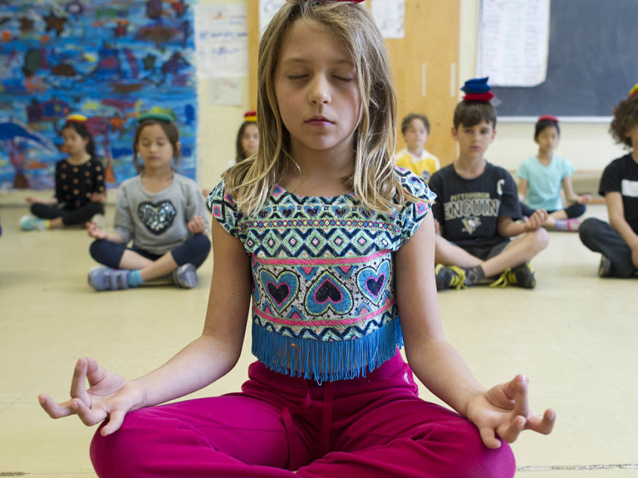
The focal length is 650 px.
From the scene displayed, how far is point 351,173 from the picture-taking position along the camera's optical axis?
973 mm

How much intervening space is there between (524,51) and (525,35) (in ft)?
0.39

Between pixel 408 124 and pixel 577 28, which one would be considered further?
pixel 577 28

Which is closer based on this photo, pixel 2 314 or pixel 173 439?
pixel 173 439

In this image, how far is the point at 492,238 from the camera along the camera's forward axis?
267 cm

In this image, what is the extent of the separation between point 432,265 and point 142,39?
16.6 feet

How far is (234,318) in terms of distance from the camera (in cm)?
96

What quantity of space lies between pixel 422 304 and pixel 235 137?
4747mm

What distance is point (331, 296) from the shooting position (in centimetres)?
91

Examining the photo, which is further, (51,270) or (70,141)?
(70,141)

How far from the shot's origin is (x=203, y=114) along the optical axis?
549 cm

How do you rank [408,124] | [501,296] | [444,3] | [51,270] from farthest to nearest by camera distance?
[444,3]
[408,124]
[51,270]
[501,296]

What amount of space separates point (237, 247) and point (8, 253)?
278 cm

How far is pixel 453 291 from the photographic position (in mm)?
2437

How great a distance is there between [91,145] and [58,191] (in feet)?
1.35

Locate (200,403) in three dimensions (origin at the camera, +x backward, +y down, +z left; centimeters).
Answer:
(-87, 22, 16)

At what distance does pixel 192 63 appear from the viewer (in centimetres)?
542

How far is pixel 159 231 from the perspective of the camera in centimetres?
265

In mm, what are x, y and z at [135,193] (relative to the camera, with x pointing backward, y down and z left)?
(-2644, -186, 754)

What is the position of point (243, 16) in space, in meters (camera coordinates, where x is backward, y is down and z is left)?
(-5.32, -1.83, 0.62)

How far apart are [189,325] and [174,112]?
389 cm

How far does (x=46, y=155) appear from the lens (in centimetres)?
551

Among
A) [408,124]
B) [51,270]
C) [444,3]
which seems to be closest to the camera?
[51,270]
